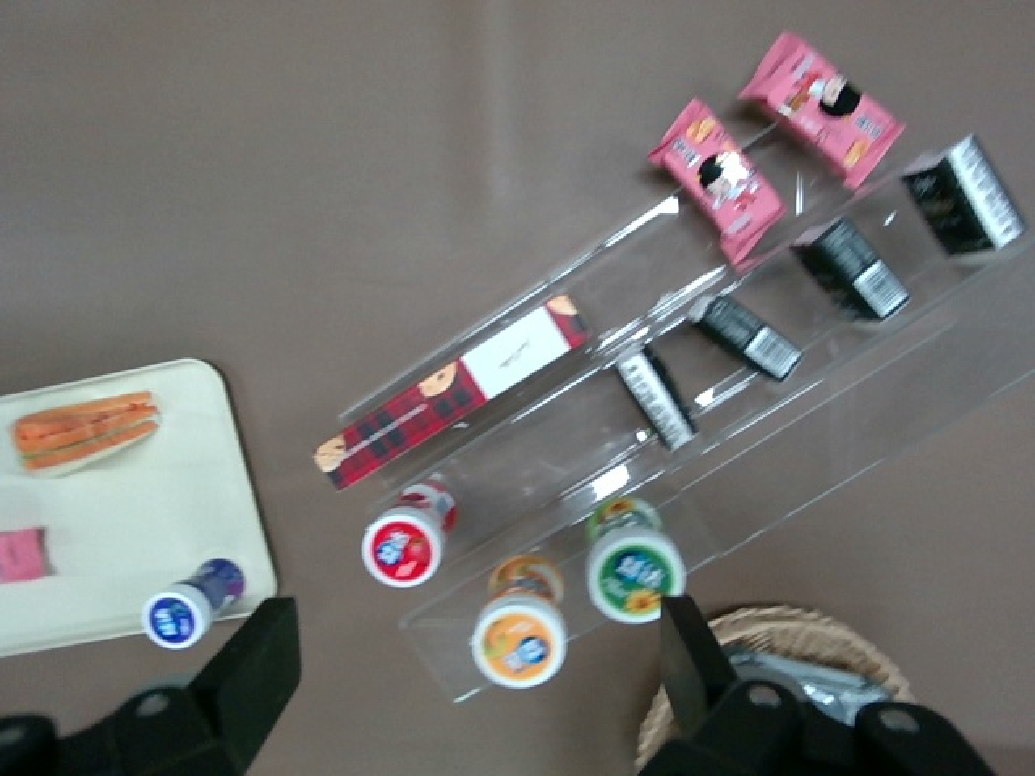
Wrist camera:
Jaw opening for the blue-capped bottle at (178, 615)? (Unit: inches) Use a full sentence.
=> Measured across, the blue-capped bottle at (178, 615) comes to 1.9 inches.
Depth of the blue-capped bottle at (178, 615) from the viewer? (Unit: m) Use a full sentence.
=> The blue-capped bottle at (178, 615) is at a depth of 0.551 meters.
